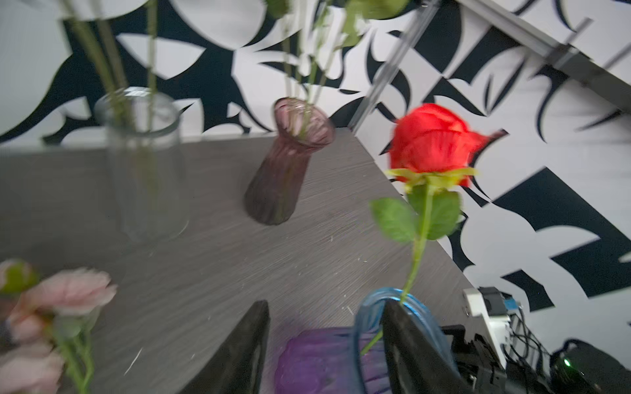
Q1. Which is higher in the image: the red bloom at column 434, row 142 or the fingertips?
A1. the red bloom at column 434, row 142

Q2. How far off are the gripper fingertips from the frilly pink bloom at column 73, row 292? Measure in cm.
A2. around 30.6 centimeters

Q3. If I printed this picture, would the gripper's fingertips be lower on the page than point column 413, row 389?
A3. no

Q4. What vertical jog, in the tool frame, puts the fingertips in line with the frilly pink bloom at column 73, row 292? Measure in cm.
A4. down by 11.0 centimeters

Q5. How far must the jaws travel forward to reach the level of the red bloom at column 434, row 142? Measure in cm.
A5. around 13.1 centimeters

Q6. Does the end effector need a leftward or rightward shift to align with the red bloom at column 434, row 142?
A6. right

